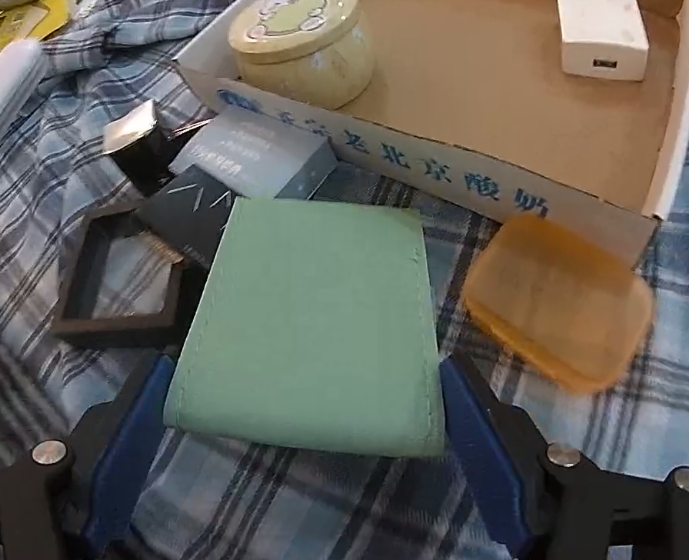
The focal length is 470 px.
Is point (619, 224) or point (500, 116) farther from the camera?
point (500, 116)

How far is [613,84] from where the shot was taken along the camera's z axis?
188 mm

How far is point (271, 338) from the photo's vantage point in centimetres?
12.5

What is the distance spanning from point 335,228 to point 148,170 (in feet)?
0.38

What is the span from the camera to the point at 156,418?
3.92 inches

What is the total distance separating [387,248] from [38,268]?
0.21 meters

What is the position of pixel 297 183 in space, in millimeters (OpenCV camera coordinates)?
(-19, -40, 192)

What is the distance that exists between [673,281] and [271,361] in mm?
142

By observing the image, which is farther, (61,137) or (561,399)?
(61,137)

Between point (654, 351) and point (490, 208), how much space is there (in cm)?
8.0

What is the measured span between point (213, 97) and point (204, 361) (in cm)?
16.5

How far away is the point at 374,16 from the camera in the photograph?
25.5 cm

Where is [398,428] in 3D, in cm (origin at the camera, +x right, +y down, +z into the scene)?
(1.3, 3.6, 11.0)

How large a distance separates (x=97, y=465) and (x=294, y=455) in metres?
0.09

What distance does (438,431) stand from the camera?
110 millimetres

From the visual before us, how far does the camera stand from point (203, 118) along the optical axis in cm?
25.9

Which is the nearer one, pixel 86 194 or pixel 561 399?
pixel 561 399

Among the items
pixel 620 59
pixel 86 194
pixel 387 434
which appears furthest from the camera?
pixel 86 194

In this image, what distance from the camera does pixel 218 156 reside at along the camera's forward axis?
0.20m

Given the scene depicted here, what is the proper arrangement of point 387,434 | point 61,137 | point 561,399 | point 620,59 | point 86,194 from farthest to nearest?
point 61,137 > point 86,194 > point 620,59 > point 561,399 > point 387,434

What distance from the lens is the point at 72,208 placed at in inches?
9.04

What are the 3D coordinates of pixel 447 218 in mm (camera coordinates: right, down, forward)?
(41, -24, 182)

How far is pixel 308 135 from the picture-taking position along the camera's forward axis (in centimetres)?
19.6
